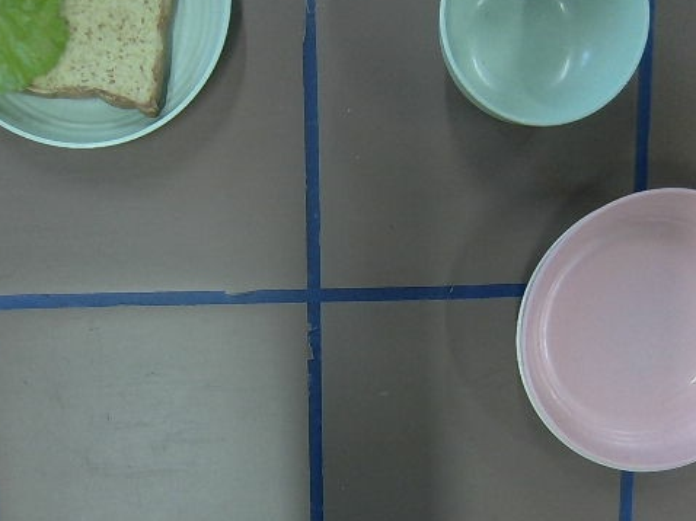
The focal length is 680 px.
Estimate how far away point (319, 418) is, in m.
0.50
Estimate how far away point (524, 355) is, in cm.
47.9
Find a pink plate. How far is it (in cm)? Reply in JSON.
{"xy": [644, 339], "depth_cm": 50.3}
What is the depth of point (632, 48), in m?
0.43
